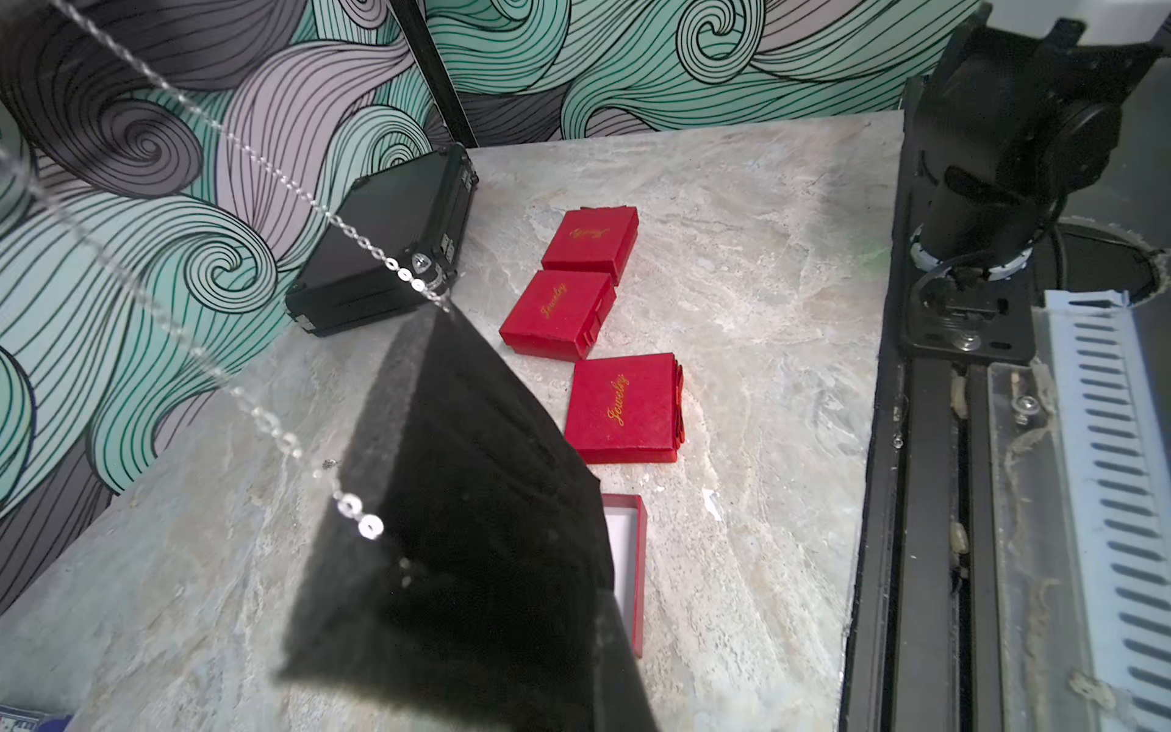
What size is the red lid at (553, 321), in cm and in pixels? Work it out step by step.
True span ≈ 8.5 cm
Edges: (538, 355), (577, 271)
Span in pixels = √((577 − 538)² + (355 − 271)²) = 93 px
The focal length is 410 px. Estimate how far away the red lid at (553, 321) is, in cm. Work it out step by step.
Distance from the camera = focal length × true span ÷ span in pixels = 410 × 8.5 ÷ 93 = 37.5 cm
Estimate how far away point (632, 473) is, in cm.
30.4
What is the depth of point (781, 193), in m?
0.438
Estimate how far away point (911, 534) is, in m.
0.233
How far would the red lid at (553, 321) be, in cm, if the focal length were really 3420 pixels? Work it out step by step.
Distance from the camera = focal length × true span ÷ span in pixels = 3420 × 8.5 ÷ 93 = 312.6 cm
